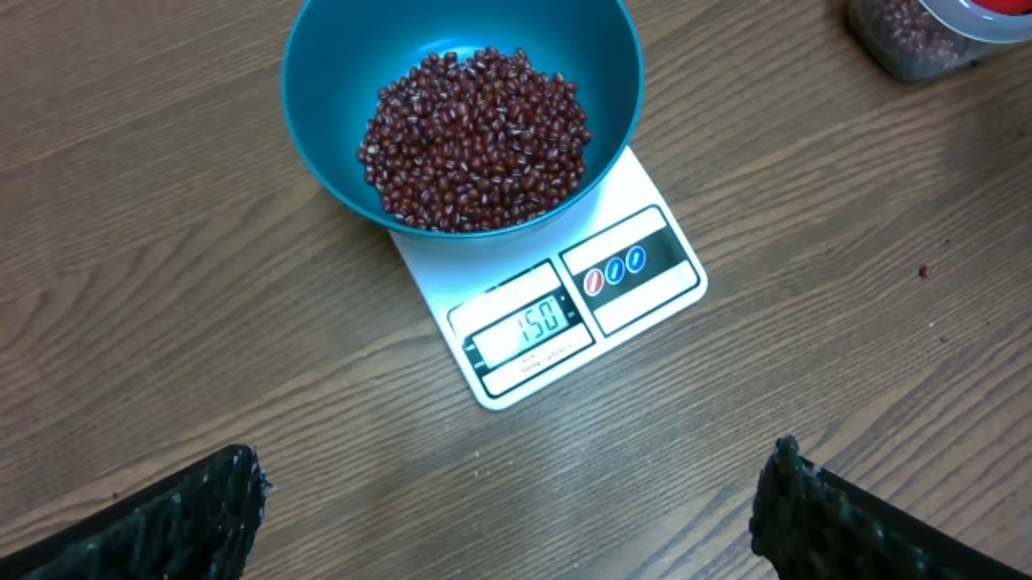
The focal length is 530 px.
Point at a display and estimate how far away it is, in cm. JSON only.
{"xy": [536, 323], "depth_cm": 29.8}
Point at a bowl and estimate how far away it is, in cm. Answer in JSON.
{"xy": [360, 41], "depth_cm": 28.1}
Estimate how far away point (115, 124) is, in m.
0.34
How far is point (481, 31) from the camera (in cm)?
30.9
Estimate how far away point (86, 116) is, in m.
0.34
